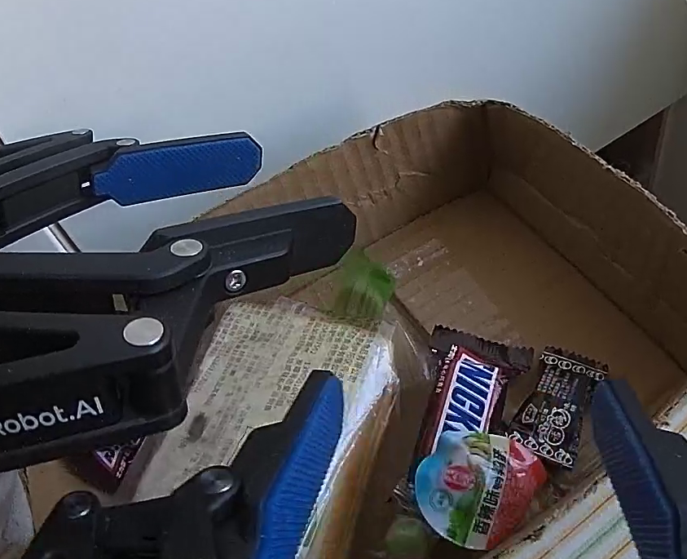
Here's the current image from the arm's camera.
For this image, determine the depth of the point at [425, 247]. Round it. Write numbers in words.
twenty-five centimetres
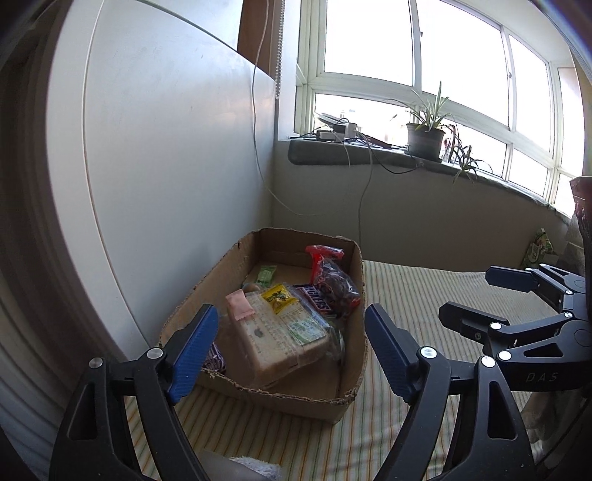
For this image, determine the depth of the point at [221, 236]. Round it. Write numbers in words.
forty-one centimetres
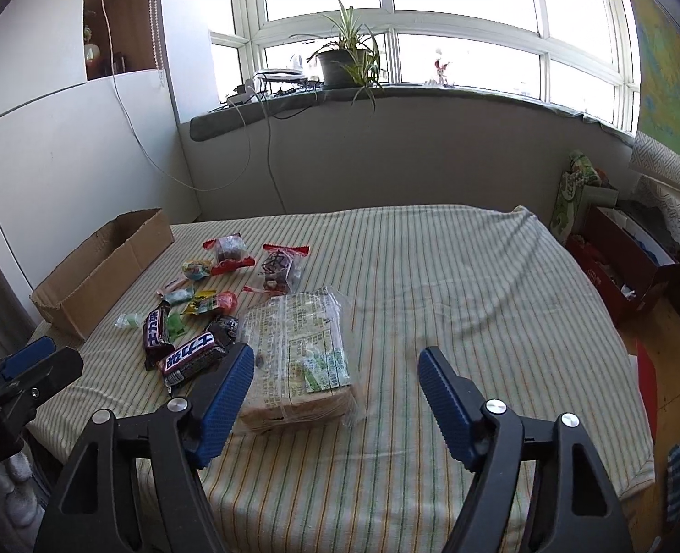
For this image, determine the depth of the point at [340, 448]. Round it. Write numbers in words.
sixteen centimetres
